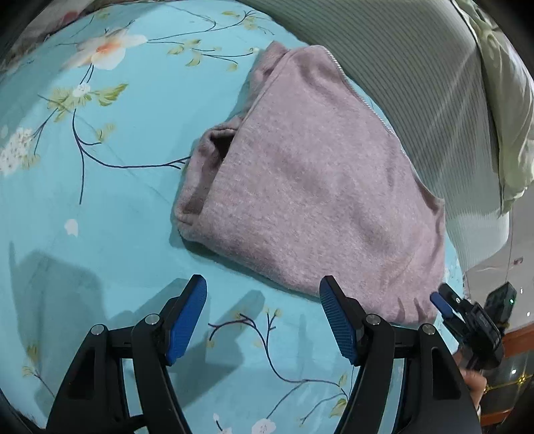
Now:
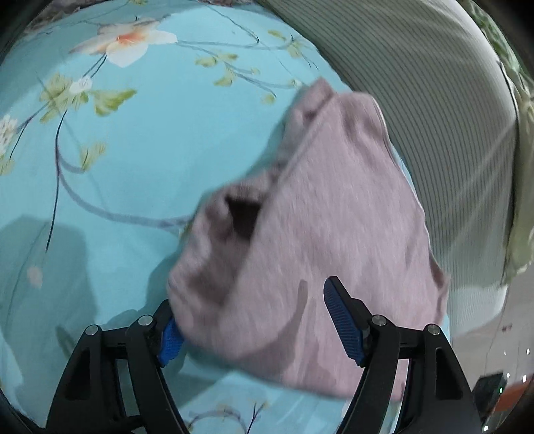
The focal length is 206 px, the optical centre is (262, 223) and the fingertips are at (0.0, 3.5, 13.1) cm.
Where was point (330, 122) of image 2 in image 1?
[286, 73]
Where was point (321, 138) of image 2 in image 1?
[278, 85]
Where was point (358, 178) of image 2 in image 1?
[321, 113]
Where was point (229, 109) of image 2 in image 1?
[201, 81]
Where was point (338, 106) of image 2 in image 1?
[292, 60]
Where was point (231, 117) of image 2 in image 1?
[205, 86]
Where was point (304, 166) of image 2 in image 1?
[264, 106]
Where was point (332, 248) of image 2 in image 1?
[301, 161]
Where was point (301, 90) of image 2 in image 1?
[259, 55]
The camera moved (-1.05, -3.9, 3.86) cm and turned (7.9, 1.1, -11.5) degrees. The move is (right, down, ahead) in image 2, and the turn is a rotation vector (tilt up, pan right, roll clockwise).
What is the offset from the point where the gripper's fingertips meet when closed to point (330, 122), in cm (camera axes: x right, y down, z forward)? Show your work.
Same point in image 1: (286, 73)
Lens distortion: too large to triangulate
Estimated depth ≈ 17.1 cm
Right of the camera ≈ 6.4 cm
Down from the camera ≈ -9.6 cm
Offset = (right, down, depth) - fingertips = (6.4, -9.6, 17.1) - (0.0, 3.5, 13.1) = (6.4, -13.1, 4.0) cm
Would the fingertips close on that exact spot? no
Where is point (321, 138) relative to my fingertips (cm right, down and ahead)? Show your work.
Same point in image 1: (278, 85)
Lens distortion: too large to triangulate
Estimated depth ≈ 15.9 cm
Right of the camera ≈ 5.0 cm
Down from the camera ≈ -7.2 cm
Offset = (right, down, depth) - fingertips = (5.0, -7.2, 15.9) - (0.0, 3.5, 13.1) = (5.0, -10.7, 2.8) cm
Would the fingertips close on that exact spot? no
